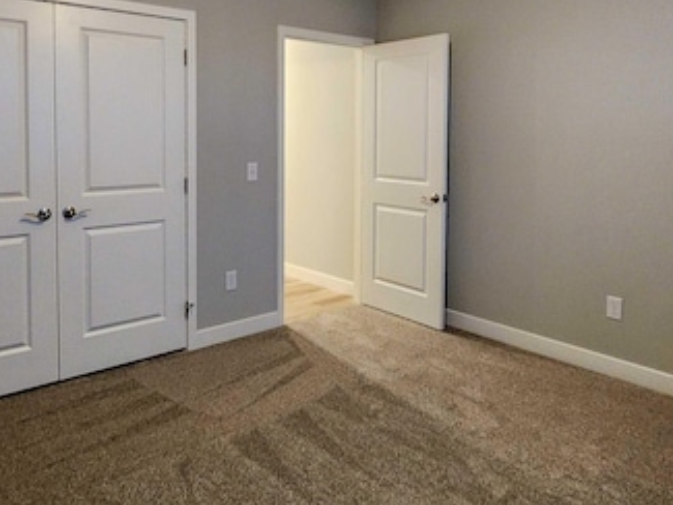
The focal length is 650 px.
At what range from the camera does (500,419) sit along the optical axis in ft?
10.1

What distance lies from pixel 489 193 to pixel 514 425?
1.71 m

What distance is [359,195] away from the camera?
499 cm

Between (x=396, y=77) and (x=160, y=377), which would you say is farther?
(x=396, y=77)

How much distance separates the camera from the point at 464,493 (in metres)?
2.42

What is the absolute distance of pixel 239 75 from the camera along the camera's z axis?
13.3 ft

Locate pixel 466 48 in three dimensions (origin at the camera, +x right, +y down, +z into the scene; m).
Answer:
(0.85, -1.33, 4.26)

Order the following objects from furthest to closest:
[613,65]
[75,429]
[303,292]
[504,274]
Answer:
[303,292] > [504,274] > [613,65] > [75,429]

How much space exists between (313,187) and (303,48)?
123 cm

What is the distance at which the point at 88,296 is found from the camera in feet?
11.6

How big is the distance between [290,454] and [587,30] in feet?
9.09

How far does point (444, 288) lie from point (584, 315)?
986mm

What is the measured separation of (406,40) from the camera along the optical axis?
4515 millimetres

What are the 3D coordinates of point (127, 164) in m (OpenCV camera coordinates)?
(-1.16, -0.49, 3.59)

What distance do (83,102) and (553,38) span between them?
2.66m

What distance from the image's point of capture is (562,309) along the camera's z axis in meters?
3.91

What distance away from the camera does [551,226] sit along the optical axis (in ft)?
12.9

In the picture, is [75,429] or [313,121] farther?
[313,121]

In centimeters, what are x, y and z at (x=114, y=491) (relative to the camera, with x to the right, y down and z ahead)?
(-82, 89, 240)

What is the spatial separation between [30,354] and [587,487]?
268 cm

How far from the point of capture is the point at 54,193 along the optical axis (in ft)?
10.9

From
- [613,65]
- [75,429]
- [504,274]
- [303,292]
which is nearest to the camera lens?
[75,429]

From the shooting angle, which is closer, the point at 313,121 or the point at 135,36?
the point at 135,36
